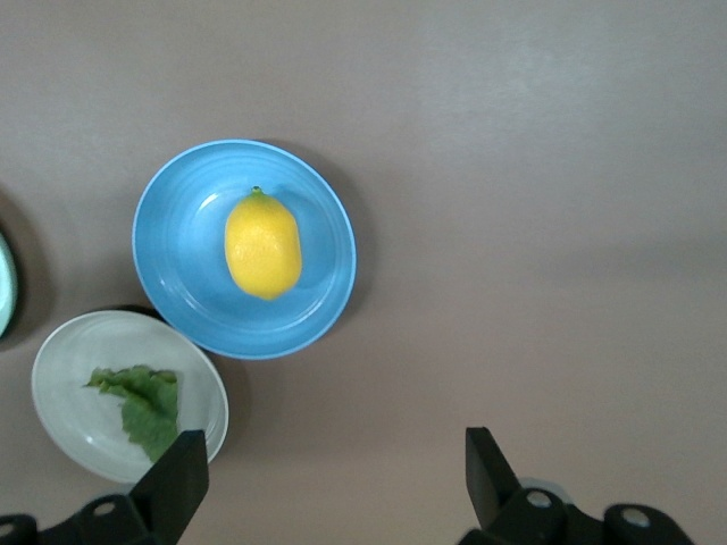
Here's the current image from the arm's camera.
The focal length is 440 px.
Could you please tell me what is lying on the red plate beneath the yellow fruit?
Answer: The plate is blue, not red.
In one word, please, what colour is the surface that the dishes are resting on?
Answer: Grey
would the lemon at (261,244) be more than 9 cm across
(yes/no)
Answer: no
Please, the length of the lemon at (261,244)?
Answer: approximately 8.6 cm
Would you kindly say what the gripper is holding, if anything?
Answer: It isn't holding anything.
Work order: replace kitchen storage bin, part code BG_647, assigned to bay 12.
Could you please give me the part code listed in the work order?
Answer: BG_647
